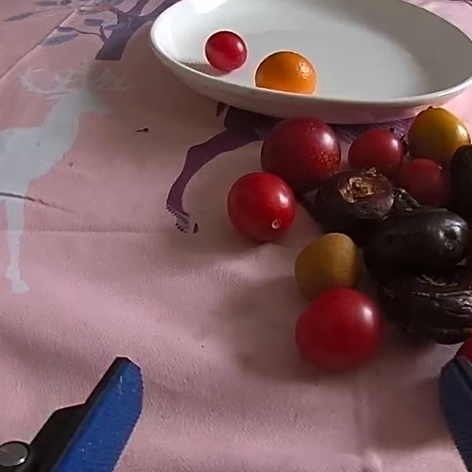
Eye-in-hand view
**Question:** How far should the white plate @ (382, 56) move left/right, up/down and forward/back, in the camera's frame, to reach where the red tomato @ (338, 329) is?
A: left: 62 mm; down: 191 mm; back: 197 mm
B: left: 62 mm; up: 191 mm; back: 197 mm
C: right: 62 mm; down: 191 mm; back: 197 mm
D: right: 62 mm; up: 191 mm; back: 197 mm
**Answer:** A

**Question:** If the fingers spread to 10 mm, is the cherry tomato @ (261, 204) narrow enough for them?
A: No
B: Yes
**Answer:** A

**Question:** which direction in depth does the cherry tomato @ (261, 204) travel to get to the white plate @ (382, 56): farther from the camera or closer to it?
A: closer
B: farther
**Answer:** B

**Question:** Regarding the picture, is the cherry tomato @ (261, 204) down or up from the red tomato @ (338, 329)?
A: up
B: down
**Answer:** A

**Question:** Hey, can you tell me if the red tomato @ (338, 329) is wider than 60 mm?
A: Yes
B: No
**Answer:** B

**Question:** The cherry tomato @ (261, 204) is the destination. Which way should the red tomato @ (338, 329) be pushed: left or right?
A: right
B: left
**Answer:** B

